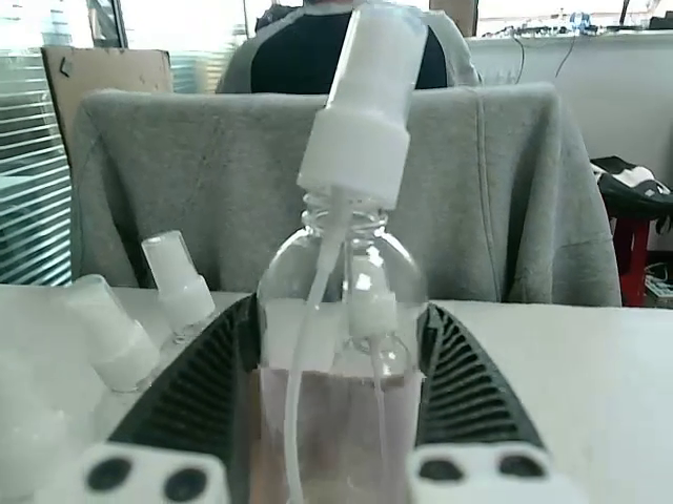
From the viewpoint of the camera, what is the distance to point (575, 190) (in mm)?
430

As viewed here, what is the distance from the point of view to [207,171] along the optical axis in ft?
1.432

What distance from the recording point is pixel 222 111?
41.5cm

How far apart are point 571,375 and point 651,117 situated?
5.596 feet

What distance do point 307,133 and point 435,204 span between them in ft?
0.423

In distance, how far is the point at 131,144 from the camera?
1.472 ft

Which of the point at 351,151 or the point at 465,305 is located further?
the point at 465,305

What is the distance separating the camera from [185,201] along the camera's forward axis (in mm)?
456

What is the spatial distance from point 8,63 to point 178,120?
882 mm

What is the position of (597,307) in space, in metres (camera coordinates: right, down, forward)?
(0.250, 0.054, 0.470)

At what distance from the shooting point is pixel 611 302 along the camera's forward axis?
1.532 feet

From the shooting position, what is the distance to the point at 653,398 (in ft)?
1.132

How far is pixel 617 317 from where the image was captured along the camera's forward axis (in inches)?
17.75

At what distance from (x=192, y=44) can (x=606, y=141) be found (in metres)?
1.559

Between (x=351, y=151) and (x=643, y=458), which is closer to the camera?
(x=351, y=151)

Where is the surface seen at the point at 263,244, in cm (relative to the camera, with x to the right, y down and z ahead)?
(-7.9, -0.8, 45.9)

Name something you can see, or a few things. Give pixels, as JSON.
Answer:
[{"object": "held bottle", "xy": [343, 261]}]

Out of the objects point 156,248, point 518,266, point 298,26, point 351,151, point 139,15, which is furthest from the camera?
point 139,15
